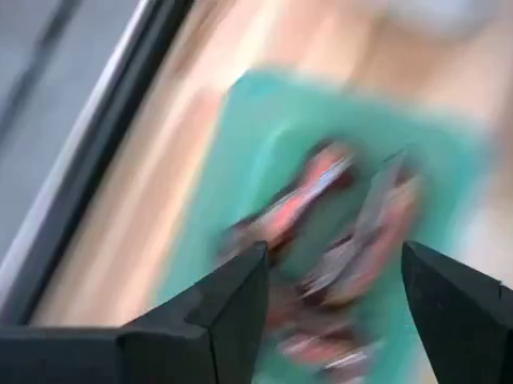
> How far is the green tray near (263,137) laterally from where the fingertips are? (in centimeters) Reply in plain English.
The side-to-side move that centers the gripper on the green tray is 3.9 cm to the left.
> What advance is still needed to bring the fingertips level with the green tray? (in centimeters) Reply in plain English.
The axial distance from the jaws to the green tray is 13.9 cm.
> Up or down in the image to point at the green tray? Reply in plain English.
In the gripper's camera frame, the direction toward the green tray is up.
